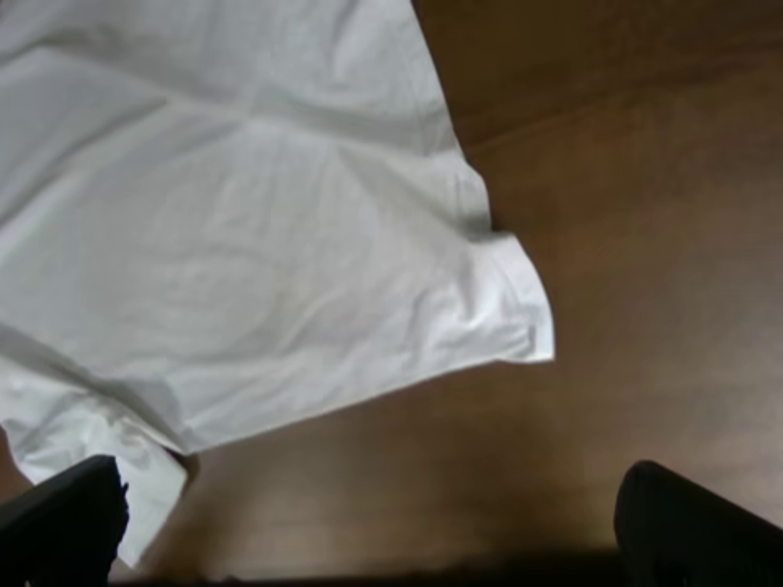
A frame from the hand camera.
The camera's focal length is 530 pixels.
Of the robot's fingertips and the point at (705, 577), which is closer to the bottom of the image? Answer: The point at (705, 577).
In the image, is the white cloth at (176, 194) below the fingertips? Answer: No.
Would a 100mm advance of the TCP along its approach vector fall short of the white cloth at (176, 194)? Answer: Yes.
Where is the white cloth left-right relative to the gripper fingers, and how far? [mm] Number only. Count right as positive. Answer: -164
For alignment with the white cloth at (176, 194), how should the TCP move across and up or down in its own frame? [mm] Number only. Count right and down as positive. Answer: [-164, 38]
